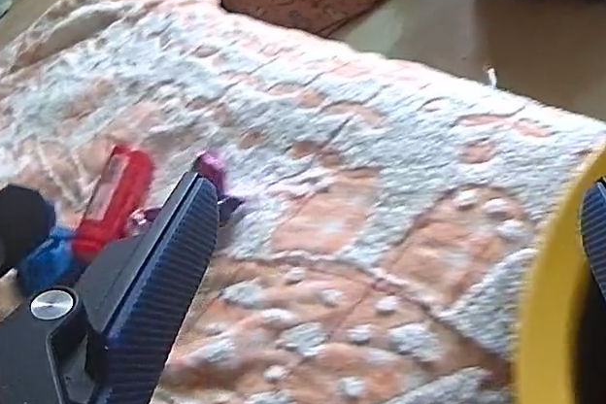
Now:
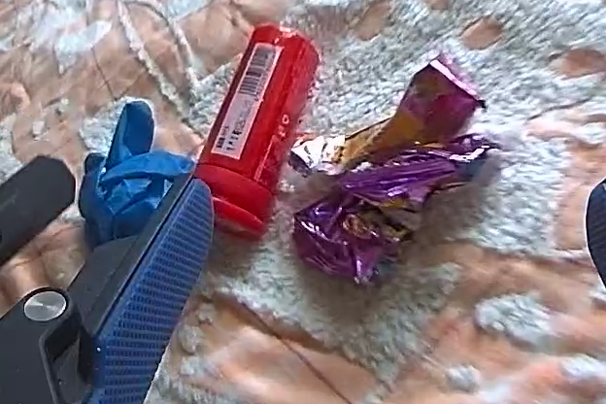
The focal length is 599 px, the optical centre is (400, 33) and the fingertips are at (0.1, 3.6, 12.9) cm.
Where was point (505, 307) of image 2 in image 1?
[241, 288]
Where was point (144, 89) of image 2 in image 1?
[52, 195]
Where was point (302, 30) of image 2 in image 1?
[145, 148]
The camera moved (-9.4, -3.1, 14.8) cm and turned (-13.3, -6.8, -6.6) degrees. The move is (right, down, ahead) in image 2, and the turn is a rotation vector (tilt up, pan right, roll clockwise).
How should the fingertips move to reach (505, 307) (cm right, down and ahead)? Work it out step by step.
In image 1: (241, 288)
Lens distortion: too large to triangulate
Depth ≈ 17.6 cm
Right of the camera ≈ 3.4 cm
Down from the camera ≈ 8.8 cm
Offset = (right, down, depth) - fingertips = (3.4, 8.8, 17.6) - (0.1, 3.6, 12.9) = (3.3, 5.2, 4.7) cm
If I closed now, would that point be between the fingertips? no
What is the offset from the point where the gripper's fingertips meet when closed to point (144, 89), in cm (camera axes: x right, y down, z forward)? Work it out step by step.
In image 1: (52, 195)
Lens distortion: too large to triangulate
Depth ≈ 31.3 cm
Right of the camera ≈ -14.4 cm
Down from the camera ≈ 3.2 cm
Offset = (right, down, depth) - fingertips = (-14.4, 3.2, 31.3) - (0.1, 3.6, 12.9) = (-14.5, -0.4, 18.4) cm
If I closed now, would that point be between the fingertips? no
